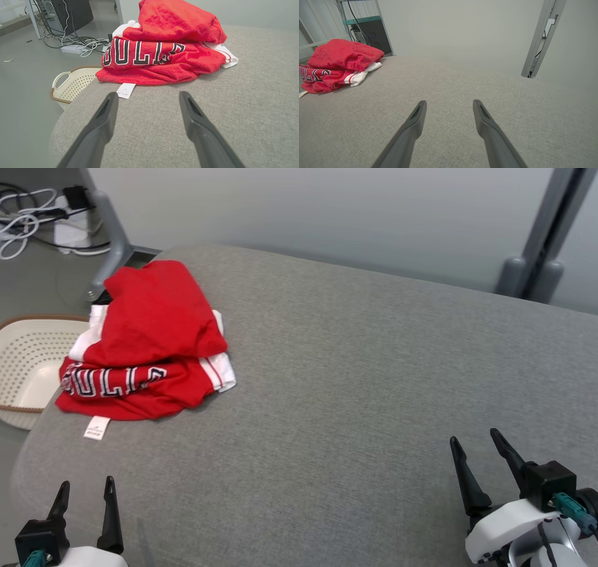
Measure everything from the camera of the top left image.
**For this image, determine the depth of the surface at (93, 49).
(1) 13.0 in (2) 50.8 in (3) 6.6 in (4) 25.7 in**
2

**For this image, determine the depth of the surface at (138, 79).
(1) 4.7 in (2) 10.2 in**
2

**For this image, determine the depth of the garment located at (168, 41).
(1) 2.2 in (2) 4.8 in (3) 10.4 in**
3

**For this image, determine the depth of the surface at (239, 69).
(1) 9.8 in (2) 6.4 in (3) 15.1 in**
1

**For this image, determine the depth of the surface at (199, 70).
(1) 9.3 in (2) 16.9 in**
1

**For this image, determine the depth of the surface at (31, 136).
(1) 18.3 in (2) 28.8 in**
2

